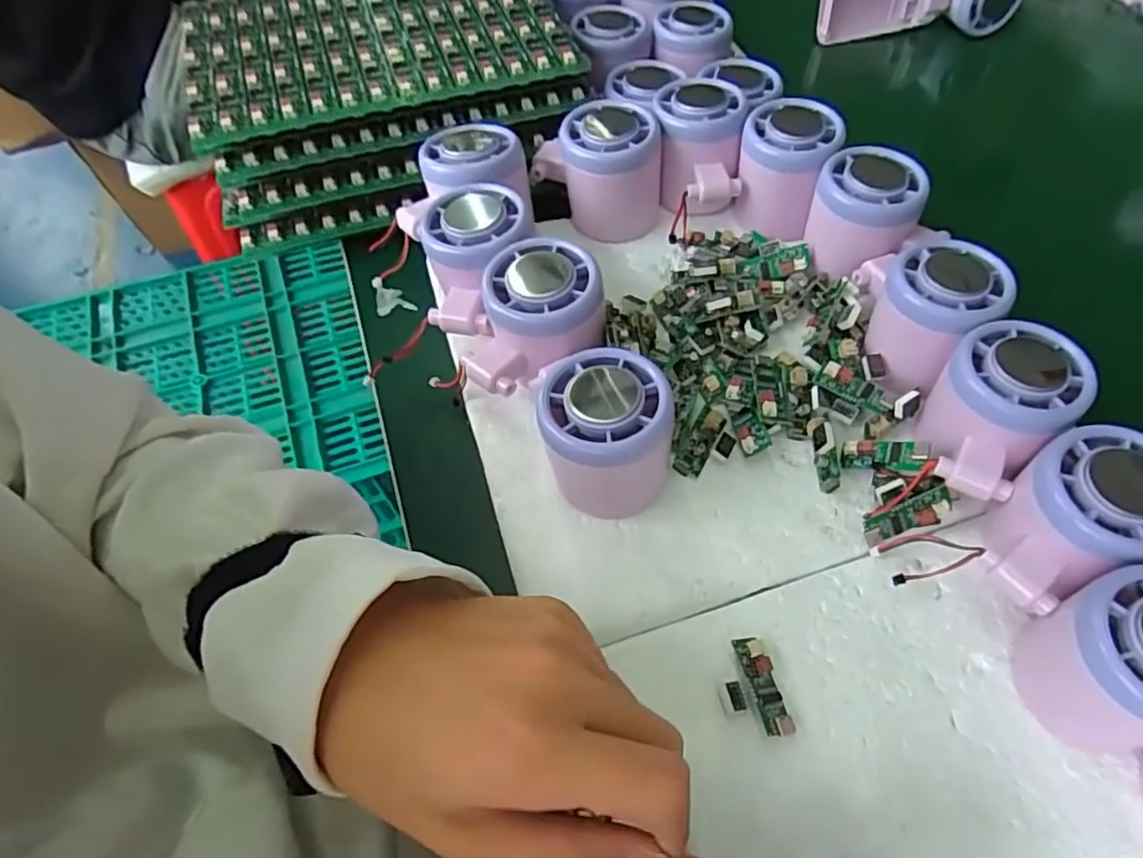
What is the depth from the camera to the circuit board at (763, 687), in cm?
24.6
